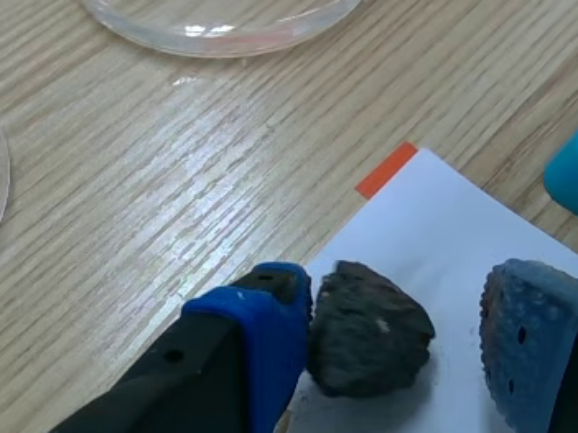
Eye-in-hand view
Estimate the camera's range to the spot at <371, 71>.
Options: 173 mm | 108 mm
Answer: 173 mm
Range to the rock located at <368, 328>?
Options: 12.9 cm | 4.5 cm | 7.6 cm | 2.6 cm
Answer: 12.9 cm
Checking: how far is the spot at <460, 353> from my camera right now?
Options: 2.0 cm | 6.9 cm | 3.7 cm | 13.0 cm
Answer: 13.0 cm
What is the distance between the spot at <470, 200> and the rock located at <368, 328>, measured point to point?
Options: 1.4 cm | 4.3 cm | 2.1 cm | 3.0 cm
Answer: 4.3 cm
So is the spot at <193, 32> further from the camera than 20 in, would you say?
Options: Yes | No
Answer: No
